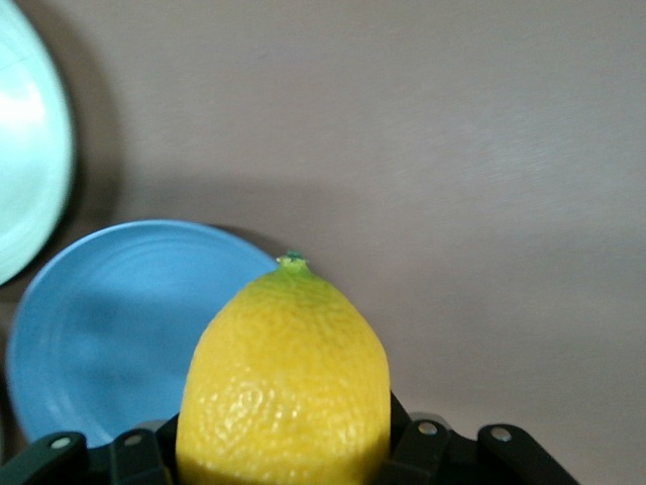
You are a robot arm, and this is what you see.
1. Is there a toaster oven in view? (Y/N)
N.
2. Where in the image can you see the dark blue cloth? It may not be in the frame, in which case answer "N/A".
N/A
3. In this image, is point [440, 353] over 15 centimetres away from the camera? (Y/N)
Y.
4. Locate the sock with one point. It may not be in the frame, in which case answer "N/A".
N/A
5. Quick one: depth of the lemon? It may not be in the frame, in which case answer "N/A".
9.6 centimetres.
